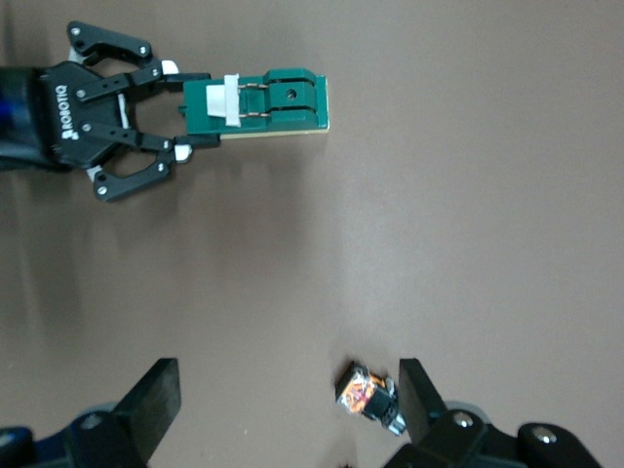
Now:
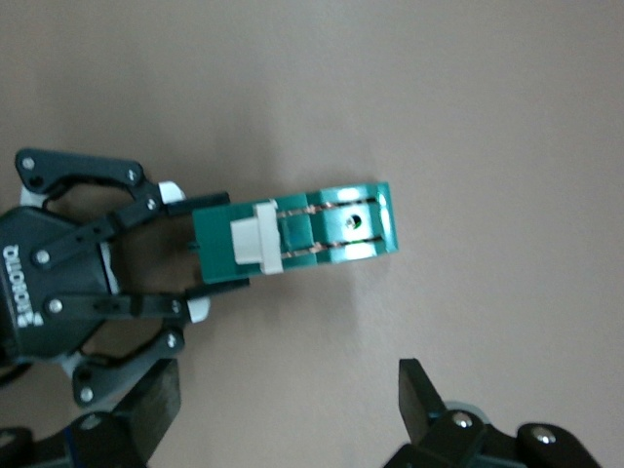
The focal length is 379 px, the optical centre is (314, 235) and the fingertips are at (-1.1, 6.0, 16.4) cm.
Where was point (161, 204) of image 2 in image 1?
[162, 74]
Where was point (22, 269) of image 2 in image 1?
[68, 101]
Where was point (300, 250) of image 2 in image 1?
[254, 114]
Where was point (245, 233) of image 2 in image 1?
[215, 94]
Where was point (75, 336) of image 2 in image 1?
[97, 152]
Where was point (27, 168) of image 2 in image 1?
[74, 33]
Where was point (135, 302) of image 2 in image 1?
[138, 136]
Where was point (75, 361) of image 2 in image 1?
[96, 169]
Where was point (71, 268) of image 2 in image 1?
[98, 106]
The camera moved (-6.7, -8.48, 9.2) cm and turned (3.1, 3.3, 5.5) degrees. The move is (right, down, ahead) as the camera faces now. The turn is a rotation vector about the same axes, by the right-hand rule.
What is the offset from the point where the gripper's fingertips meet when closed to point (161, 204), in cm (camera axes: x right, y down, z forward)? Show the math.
In image 1: (162, 74)
Lens distortion: small
With the camera's turn undone = (162, 74) rotated by (-3.1, -3.3, -5.5) degrees = (125, 110)
Shift in y = 110 − 204 = -94 px
Pixels from centre = 110 − 235 = -125 px
Depth = (focal length × move down − pixels from centre × move ahead) / shift = (379 × (-8.48) − (-125) × 9.2) / (-94) = (-3213.92 − (-1150)) / (-94) = -2063.92 / (-94) = 22.0 cm
Right of the camera = (x − centre x) × depth / focal length = (161 − 314) × 22.0 / 379 = -8.9 cm
Down from the camera = (y − centre y) × depth / focal length = (204 − 235) × 22.0 / 379 = -1.8 cm
Offset = (right, down, depth) − fingertips = (-8.9, -1.8, 22.0) − (-1.1, 6.0, 16.4) = (-7.8, -7.8, 5.6) cm
Would the fingertips close on that exact spot? no
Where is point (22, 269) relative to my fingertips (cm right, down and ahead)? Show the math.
In image 1: (68, 101)
Lens distortion: small
With the camera's turn undone = (68, 101) rotated by (-3.1, -3.3, -5.5) degrees = (29, 144)
Shift in y = 144 − 269 = -125 px
Pixels from centre = 144 − 235 = -91 px
Depth = (focal length × move down − pixels from centre × move ahead) / shift = (379 × (-8.48) − (-91) × 9.2) / (-125) = (-3213.92 − (-837.2)) / (-125) = -2376.72 / (-125) = 19.0 cm
Right of the camera ≈ -14.8 cm
Down from the camera ≈ 1.7 cm
Offset = (right, down, depth) − fingertips = (-14.8, 1.7, 19.0) − (-1.1, 6.0, 16.4) = (-13.7, -4.3, 2.6) cm
Would the fingertips close on that exact spot? no
